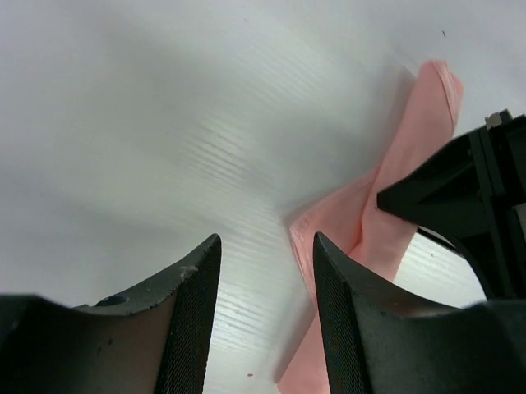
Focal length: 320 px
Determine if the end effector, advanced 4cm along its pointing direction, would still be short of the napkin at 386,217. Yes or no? yes
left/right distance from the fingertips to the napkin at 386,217 Estimate: 8.7cm right.
